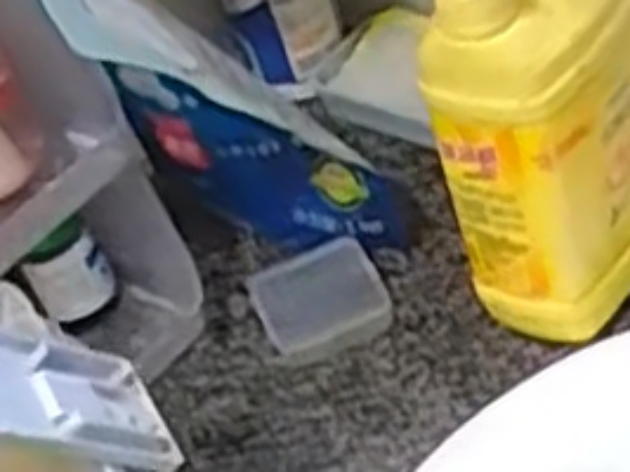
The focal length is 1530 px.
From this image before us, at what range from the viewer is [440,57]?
0.643 metres

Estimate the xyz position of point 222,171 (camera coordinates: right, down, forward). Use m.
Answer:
(-0.053, -0.038, 0.903)

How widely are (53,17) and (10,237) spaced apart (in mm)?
115

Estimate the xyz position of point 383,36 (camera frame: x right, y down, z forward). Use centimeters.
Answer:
(4.3, -12.5, 95.9)

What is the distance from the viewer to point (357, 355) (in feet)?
2.642

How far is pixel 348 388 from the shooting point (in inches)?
31.26

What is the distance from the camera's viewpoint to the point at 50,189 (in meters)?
0.739

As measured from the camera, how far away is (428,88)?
65.9cm

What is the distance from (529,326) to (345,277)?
124 millimetres

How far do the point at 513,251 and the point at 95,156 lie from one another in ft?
0.684

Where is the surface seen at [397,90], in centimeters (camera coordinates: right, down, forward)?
(5.4, -9.5, 100.2)

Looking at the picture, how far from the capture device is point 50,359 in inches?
21.85

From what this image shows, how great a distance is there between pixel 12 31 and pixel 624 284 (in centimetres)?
32.0

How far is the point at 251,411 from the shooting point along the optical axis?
80.5 centimetres

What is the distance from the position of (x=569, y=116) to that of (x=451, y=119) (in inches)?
2.07

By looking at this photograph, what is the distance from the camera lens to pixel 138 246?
901 millimetres

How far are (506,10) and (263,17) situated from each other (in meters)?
0.352

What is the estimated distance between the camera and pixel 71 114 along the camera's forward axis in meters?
0.758
